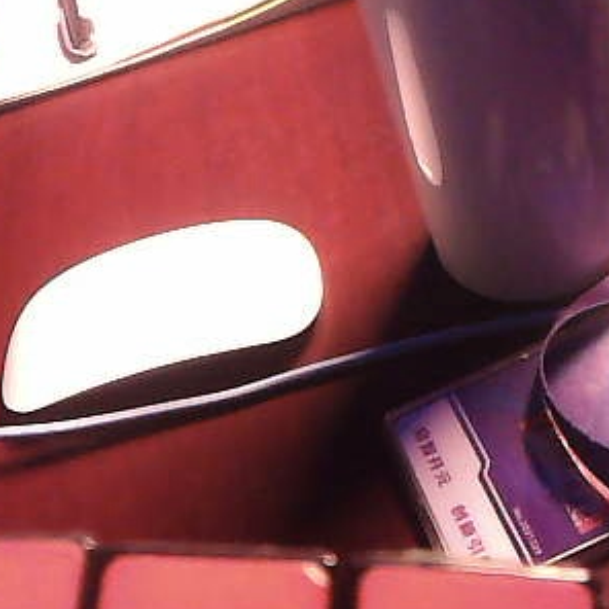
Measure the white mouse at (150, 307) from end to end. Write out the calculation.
Physical span ≈ 11.2 cm
Endpoints: (9, 348), (318, 259)
Span in pixels = √((318 − 9)² + (348 − 259)²) = 322 px
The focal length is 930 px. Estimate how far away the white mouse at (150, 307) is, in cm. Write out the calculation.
Depth = focal length × physical span / span in pixels = 930 × 11.2 / 322 = 32.3 cm
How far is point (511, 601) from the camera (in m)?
0.069
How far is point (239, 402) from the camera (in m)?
0.294
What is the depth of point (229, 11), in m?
0.444
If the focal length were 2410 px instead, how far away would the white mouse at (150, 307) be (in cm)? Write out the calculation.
Depth = focal length × physical span / span in pixels = 2410 × 11.2 / 322 = 83.8 cm
